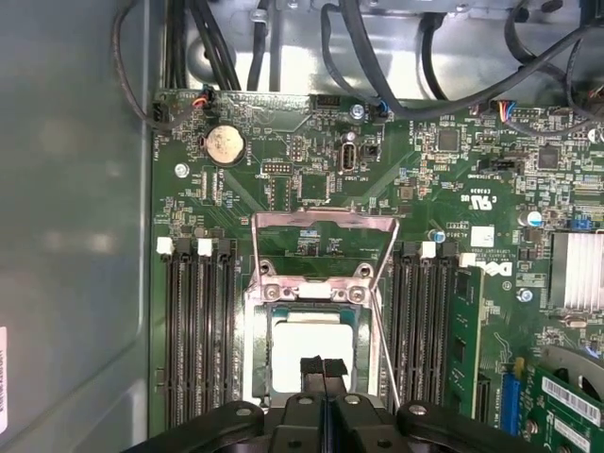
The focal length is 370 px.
pixel (528, 336) z distance from camera: 0.216 m
the cpu seen at (300, 343) camera depth: 0.203 m
camera-to-pixel (72, 342) distance: 0.139 m
depth reading for pixel (13, 267): 0.106 m
lens-to-pixel (394, 82) distance: 0.220 m
camera range to pixel (105, 22): 0.153 m
pixel (186, 44) depth value: 0.218 m
